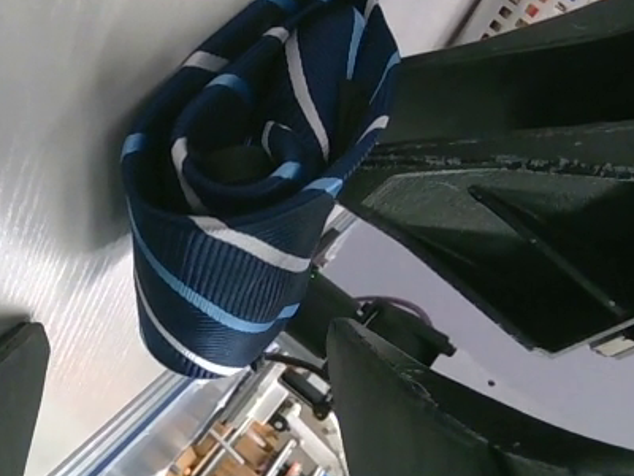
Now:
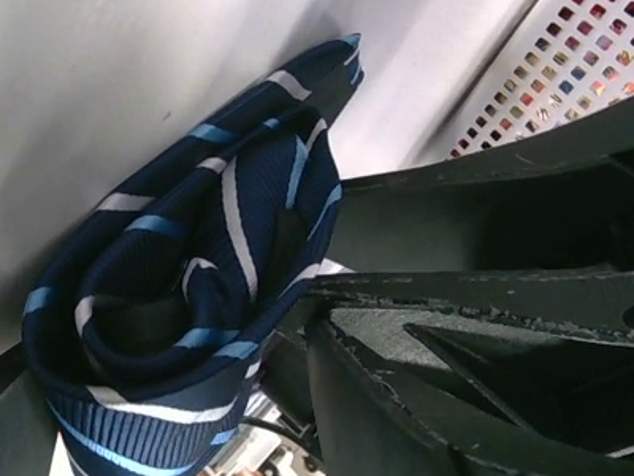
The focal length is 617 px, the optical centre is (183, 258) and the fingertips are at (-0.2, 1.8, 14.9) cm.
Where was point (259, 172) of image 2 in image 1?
[320, 41]
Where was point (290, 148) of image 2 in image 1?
[348, 18]
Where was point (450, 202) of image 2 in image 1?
[496, 79]
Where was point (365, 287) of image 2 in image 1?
[432, 150]
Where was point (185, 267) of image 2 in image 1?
[261, 127]
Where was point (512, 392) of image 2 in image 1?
[573, 251]
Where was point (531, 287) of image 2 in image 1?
[598, 138]
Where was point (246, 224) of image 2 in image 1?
[313, 90]
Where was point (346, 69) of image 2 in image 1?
out of view
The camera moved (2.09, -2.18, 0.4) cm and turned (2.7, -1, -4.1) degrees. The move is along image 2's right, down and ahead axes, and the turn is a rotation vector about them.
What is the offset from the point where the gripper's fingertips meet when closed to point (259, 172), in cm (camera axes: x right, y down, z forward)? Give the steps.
Same point in image 1: (320, 41)
Lens distortion: small
Corrected for the turn = (320, 41) rotated by (-2.7, 1, 4.1) degrees = (343, 83)
Disparity in y = 83 - 172 = -89 px
Pixels from centre = 83 - 258 = -175 px
Depth = (focal length × move down - pixels from centre × move ahead) / disparity = (617 × (-2.18) - (-175) × 0.4) / (-89) = (-1345.06 - (-70)) / (-89) = -1275.06 / (-89) = 14.3 cm
Right of the camera = (x - centre x) × depth / focal length = (259 - 183) × 14.3 / 617 = 1.8 cm
Down from the camera = (y - centre y) × depth / focal length = (172 - 258) × 14.3 / 617 = -2.0 cm
From the fingertips = (right, down, depth) - fingertips = (1.8, -2.0, 14.3) - (-0.2, 1.8, 14.9) = (2.0, -3.8, -0.6) cm
Between the fingers? no
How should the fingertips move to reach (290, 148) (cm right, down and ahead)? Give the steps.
Same point in image 1: (348, 18)
Lens distortion: small
Corrected for the turn = (348, 18) rotated by (-2.7, 1, 4.1) degrees = (372, 62)
Disparity in y = 62 - 148 = -86 px
Pixels from centre = 62 - 258 = -196 px
Depth = (focal length × move down - pixels from centre × move ahead) / disparity = (617 × (-2.18) - (-196) × 0.4) / (-86) = (-1345.06 - (-78.4)) / (-86) = -1266.66 / (-86) = 14.7 cm
Right of the camera = (x - centre x) × depth / focal length = (290 - 183) × 14.7 / 617 = 2.5 cm
Down from the camera = (y - centre y) × depth / focal length = (148 - 258) × 14.7 / 617 = -2.6 cm
From the fingertips = (right, down, depth) - fingertips = (2.5, -2.6, 14.7) - (-0.2, 1.8, 14.9) = (2.7, -4.4, -0.2) cm
Between the fingers? no
